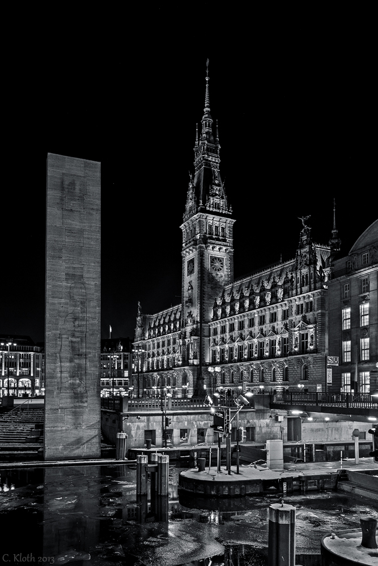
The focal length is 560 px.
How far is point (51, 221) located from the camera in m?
45.7

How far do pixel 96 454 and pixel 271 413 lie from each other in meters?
25.5

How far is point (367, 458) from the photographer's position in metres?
49.0

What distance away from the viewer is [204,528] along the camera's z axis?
2852 centimetres

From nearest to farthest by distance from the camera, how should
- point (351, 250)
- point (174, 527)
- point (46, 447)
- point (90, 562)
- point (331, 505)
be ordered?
1. point (90, 562)
2. point (174, 527)
3. point (331, 505)
4. point (46, 447)
5. point (351, 250)

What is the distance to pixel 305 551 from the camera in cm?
2497

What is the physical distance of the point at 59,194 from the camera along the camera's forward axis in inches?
1820

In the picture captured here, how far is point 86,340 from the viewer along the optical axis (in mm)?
45781

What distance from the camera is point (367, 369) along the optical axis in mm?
65188

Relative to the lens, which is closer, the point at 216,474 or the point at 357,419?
the point at 216,474

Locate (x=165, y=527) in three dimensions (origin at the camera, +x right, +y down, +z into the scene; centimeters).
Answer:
(-119, 1225, 2814)

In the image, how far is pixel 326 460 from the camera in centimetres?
5409

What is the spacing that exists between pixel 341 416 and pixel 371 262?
72.5ft

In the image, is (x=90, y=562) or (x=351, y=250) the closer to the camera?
(x=90, y=562)

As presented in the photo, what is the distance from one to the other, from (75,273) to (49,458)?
1462 cm

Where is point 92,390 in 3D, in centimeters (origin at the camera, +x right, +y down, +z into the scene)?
(-785, 869, 4559)

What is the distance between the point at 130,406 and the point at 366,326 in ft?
95.5

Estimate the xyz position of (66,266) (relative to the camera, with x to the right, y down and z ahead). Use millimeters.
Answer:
(-9963, -1309, 45625)

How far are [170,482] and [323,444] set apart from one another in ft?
61.8

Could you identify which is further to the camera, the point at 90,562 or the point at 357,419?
the point at 357,419

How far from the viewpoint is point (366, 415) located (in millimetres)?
46219

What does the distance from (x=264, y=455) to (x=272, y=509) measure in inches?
1166

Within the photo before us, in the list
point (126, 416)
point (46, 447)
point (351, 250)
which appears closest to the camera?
point (46, 447)
